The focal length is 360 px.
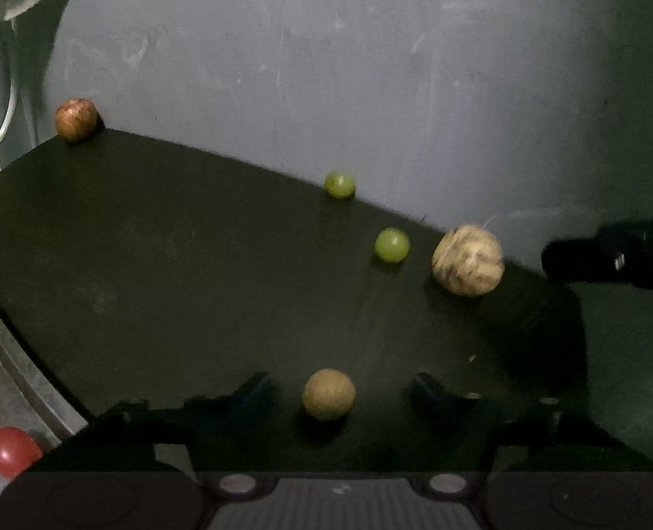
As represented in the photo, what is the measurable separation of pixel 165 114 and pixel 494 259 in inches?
15.04

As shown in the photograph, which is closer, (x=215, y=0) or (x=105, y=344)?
(x=105, y=344)

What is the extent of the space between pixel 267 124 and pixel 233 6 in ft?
0.423

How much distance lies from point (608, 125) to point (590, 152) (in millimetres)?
30

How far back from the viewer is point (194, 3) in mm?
267

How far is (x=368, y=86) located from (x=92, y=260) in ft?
0.862

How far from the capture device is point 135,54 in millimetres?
327

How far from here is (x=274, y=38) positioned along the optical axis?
0.891 ft

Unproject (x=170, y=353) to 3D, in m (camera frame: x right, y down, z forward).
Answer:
(-0.094, 0.052, 0.195)

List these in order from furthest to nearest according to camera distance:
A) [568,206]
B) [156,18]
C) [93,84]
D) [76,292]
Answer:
[93,84] > [156,18] > [568,206] > [76,292]

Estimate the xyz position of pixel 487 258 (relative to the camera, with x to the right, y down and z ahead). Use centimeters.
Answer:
(11.0, -0.5, 22.7)

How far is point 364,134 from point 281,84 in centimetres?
9.1

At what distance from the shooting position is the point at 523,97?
0.222 m

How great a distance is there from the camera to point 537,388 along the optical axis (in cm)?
20.5

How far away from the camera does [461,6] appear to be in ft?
0.653

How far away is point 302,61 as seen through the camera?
10.91 inches

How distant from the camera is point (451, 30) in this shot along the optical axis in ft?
0.703

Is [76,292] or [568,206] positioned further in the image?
[568,206]

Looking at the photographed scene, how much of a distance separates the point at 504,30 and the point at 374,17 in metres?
0.100

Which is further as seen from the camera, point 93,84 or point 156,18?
point 93,84

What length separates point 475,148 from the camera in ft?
0.872

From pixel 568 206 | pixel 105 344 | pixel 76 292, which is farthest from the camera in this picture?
pixel 568 206

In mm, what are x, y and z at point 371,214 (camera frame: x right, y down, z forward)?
(40, -46, 320)
